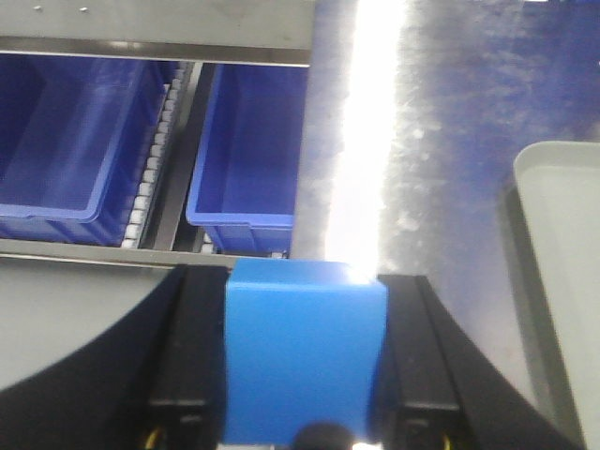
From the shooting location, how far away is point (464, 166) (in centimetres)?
33.9

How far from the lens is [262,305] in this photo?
9.3 cm

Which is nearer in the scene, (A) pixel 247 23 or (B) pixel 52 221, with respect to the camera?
(A) pixel 247 23

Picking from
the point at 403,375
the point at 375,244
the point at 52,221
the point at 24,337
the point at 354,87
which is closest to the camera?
the point at 403,375

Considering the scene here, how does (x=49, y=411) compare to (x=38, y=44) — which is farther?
(x=38, y=44)

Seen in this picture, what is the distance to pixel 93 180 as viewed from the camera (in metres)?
1.018

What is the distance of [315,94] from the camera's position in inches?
15.44

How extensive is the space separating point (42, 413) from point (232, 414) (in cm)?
4.5

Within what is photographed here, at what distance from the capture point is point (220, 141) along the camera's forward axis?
0.976 metres

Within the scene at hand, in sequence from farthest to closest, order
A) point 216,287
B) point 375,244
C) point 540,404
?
point 375,244
point 540,404
point 216,287

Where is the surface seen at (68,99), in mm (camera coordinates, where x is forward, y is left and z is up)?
(1185, 566, 262)

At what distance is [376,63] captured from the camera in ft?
1.369

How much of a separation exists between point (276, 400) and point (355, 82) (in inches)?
13.44

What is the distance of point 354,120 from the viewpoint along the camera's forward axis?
1.216 ft

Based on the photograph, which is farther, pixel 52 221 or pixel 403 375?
pixel 52 221

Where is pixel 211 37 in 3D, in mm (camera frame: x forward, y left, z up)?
(558, 98, 198)

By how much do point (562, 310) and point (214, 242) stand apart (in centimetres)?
70.0

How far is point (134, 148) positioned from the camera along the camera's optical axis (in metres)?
0.993

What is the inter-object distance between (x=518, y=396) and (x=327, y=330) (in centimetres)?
3.5

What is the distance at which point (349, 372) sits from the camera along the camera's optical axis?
0.319ft

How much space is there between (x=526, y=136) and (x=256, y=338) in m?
0.329

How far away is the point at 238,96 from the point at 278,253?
17.35 inches

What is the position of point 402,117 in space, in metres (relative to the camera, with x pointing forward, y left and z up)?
(0.373, -0.086, 0.068)
